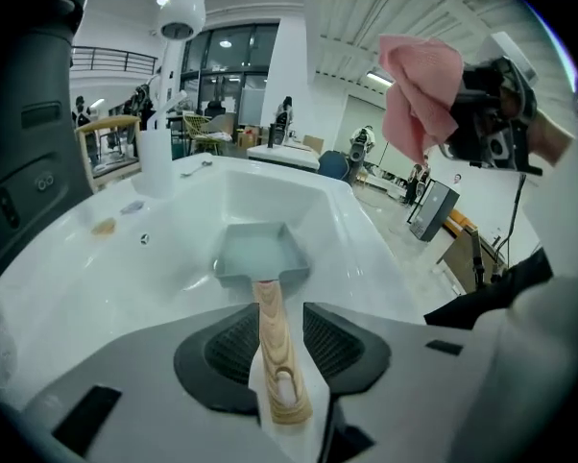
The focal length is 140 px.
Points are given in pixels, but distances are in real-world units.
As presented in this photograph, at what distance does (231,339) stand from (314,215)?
32.7cm

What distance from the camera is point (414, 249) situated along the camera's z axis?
1.902 m

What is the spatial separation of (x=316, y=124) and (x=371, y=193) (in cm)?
261.0

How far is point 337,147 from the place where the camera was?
13.604ft

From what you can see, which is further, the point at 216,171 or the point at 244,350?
the point at 216,171

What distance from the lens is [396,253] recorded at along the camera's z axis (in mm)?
1710

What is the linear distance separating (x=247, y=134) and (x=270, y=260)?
14.248 feet

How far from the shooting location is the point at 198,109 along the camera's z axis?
134.66 inches

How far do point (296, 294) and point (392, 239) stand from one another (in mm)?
2318

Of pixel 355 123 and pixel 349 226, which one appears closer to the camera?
pixel 349 226

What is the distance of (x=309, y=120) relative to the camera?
3.715 m

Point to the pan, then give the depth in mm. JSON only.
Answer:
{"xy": [258, 255], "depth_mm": 328}

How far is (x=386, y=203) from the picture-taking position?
3265 mm

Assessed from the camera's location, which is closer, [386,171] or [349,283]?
[349,283]

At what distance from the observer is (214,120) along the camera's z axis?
1.641 meters

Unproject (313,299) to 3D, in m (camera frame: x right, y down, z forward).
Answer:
(0.040, 0.110, 0.221)

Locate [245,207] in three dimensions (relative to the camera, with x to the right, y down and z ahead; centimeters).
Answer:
(-12.7, -7.2, 40.8)

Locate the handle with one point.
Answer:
(282, 392)

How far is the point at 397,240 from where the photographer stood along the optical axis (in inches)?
77.88
